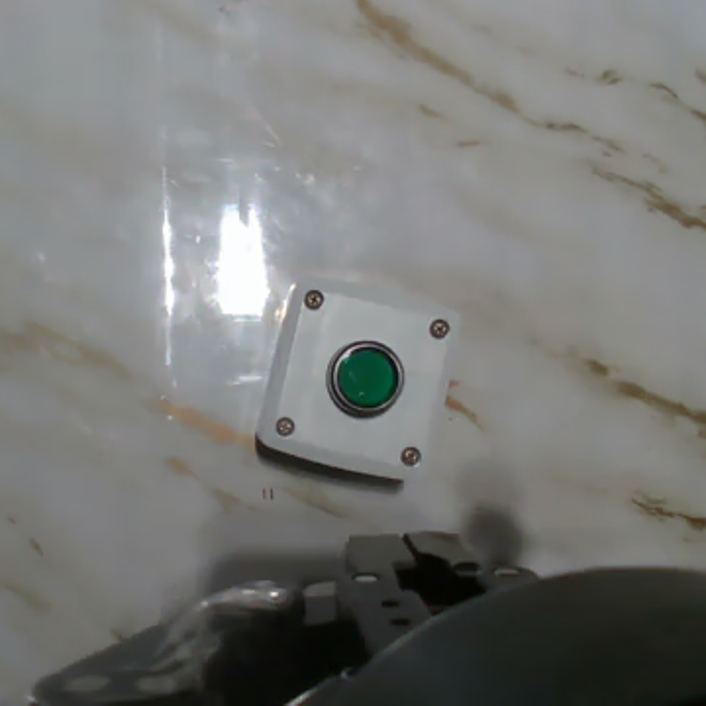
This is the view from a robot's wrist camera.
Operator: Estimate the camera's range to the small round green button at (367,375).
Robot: 0.350 m from the camera.
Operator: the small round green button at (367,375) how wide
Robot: 0.023 m wide.
